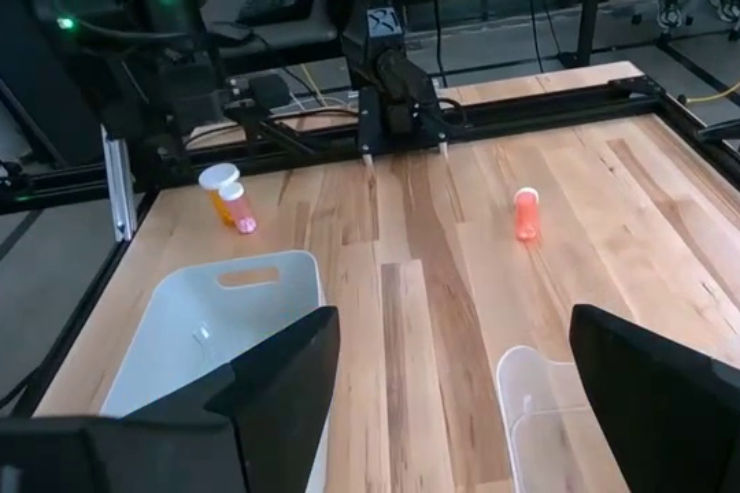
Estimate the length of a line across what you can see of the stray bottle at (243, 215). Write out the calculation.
Physical size: about 6.5 cm
Edge pixels: (228, 184), (252, 232)
Apparent size = sqrt((252 - 228)^2 + (232 - 184)^2) = 54 px
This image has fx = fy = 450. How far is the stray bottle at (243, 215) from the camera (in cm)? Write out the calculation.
Depth = focal length * physical size / apparent size = 450 * 6.5 / 54 = 54.2 cm
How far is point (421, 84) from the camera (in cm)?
59.3
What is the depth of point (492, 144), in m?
0.62
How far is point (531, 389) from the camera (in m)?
0.35
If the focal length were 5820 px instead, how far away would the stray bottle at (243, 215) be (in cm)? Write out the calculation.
Depth = focal length * physical size / apparent size = 5820 * 6.5 / 54 = 700.6 cm
